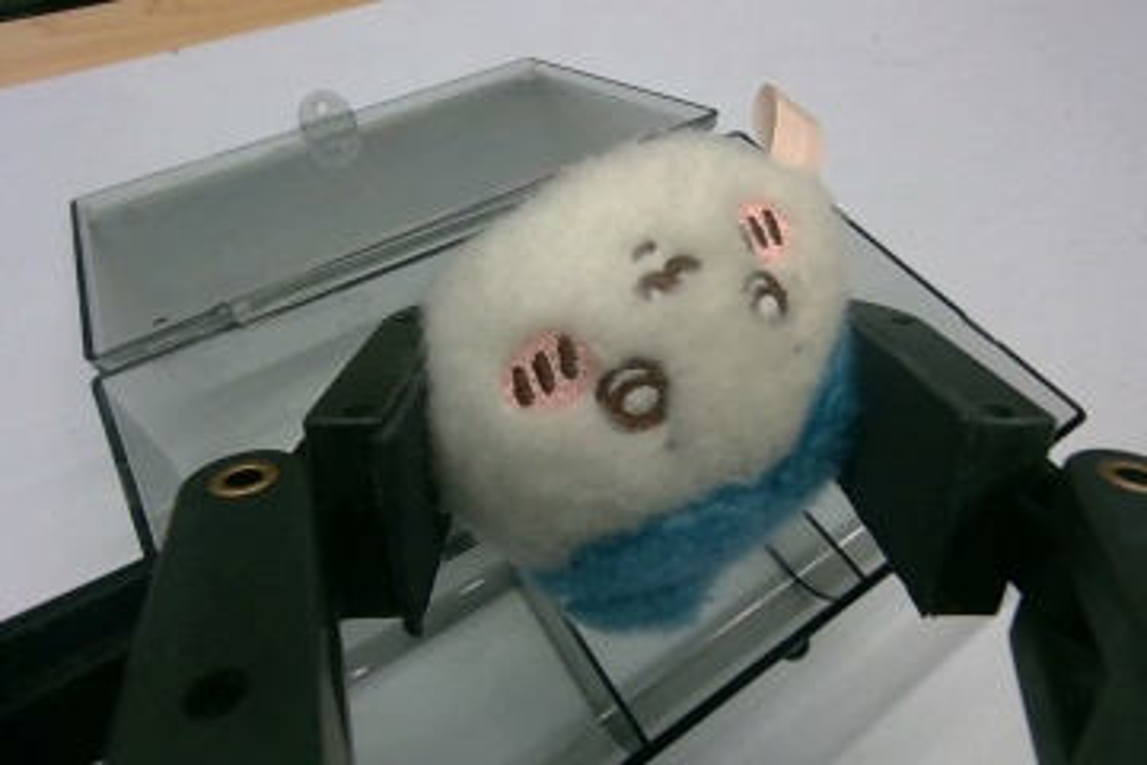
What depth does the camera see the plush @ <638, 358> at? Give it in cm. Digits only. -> 7.4
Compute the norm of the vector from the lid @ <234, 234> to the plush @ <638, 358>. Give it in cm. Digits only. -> 21.5
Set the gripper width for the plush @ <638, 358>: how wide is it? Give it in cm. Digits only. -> 5.1
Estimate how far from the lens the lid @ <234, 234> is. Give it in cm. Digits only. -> 23.7
